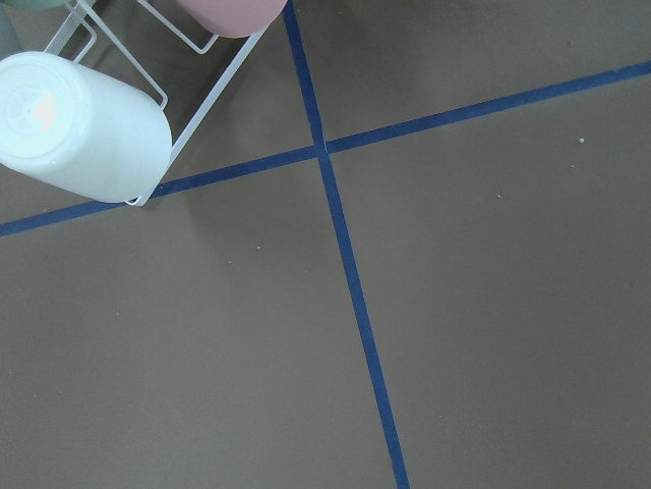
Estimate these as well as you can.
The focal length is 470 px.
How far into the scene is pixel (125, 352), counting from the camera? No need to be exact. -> 39cm
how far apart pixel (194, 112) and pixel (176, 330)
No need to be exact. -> 18cm
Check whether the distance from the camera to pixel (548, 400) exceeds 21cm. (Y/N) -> Y
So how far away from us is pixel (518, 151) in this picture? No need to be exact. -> 37cm
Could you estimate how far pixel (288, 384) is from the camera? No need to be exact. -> 38cm
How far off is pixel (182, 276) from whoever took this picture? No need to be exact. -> 39cm
